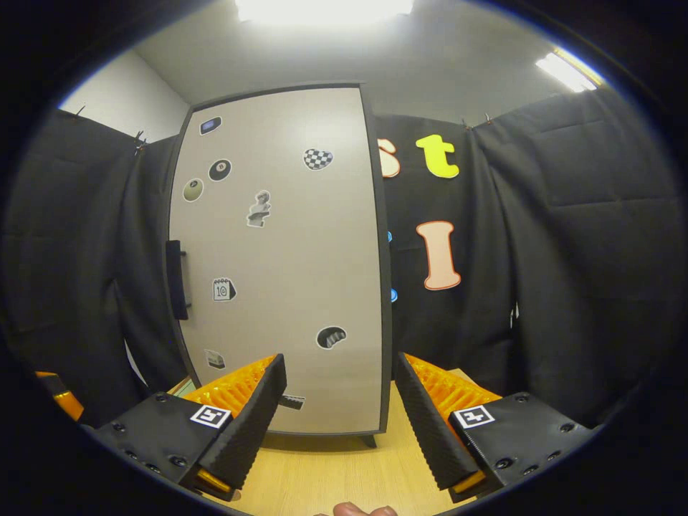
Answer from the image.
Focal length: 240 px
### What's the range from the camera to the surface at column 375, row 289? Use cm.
Roughly 33.9 cm.

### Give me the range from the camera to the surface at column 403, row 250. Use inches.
Roughly 34.6 in.

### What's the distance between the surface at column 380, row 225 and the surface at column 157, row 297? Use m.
Roughly 1.005 m.

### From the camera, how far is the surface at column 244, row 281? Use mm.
Roughly 331 mm.

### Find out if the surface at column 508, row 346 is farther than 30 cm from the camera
Yes.

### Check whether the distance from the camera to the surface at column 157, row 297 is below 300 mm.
No.

